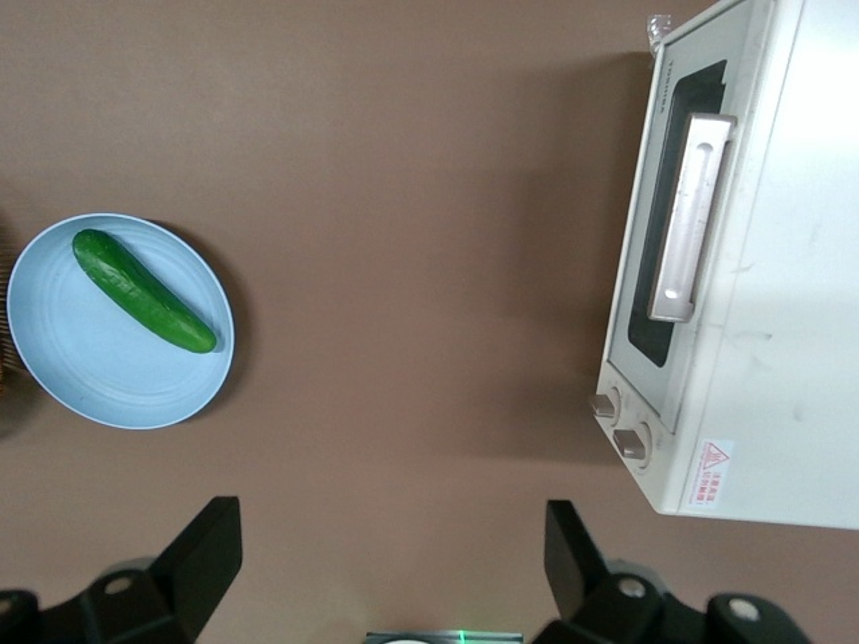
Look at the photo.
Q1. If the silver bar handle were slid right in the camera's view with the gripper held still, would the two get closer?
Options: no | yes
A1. no

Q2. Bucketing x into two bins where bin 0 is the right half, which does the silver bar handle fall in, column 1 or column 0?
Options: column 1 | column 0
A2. column 0

